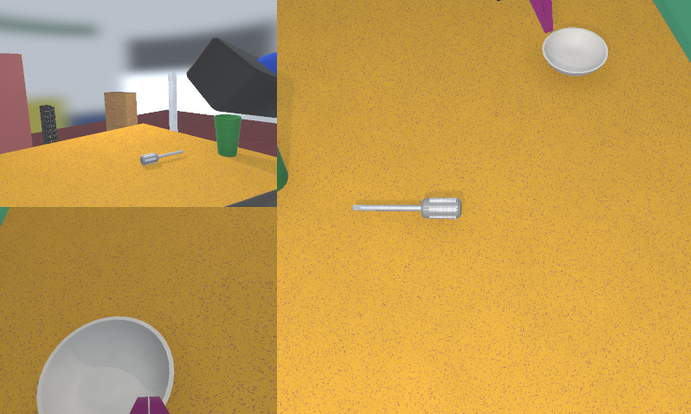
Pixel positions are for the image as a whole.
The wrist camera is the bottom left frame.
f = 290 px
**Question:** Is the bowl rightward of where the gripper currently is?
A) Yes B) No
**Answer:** B)

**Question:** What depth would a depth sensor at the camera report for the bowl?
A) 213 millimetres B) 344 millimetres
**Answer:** A)

